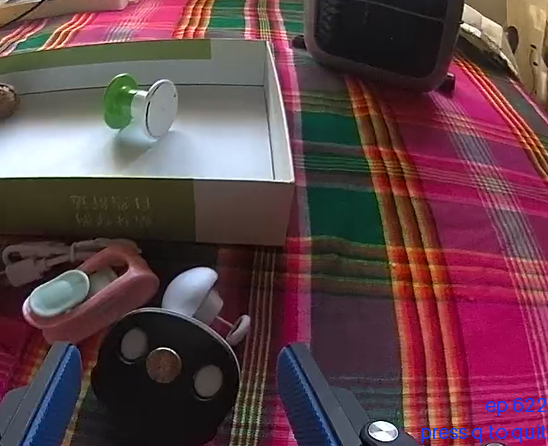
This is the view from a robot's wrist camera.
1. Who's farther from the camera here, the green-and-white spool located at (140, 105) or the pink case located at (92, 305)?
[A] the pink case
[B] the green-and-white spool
[B]
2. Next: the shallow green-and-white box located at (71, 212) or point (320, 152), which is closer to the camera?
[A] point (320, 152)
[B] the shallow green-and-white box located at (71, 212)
[B]
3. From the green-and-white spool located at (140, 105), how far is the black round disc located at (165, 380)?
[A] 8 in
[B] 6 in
[B]
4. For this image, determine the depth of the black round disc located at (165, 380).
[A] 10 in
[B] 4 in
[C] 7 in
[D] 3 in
[B]
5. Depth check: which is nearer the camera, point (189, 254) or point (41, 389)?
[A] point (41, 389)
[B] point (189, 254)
[A]
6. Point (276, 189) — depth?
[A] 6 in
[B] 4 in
[A]
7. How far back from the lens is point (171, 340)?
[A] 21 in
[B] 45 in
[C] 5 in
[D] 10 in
[C]
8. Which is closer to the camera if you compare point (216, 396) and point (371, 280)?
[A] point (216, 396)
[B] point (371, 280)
[A]
